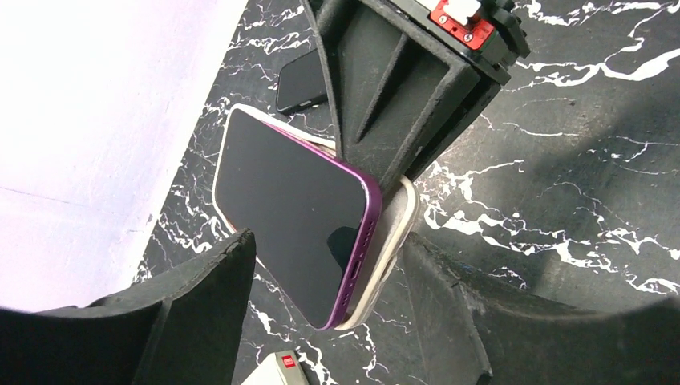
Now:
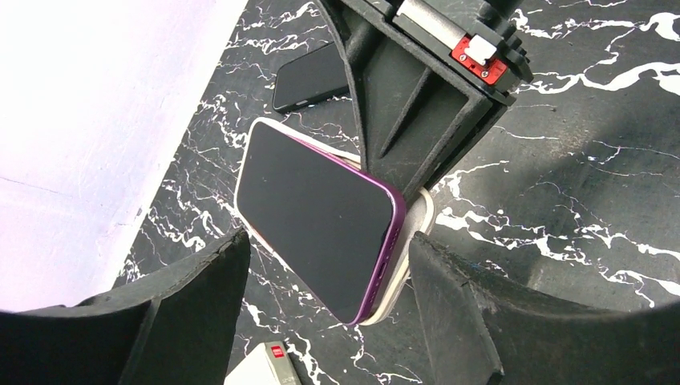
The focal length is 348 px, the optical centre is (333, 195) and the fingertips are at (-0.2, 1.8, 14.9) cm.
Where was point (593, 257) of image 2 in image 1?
[620, 263]
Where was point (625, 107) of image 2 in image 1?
[652, 99]
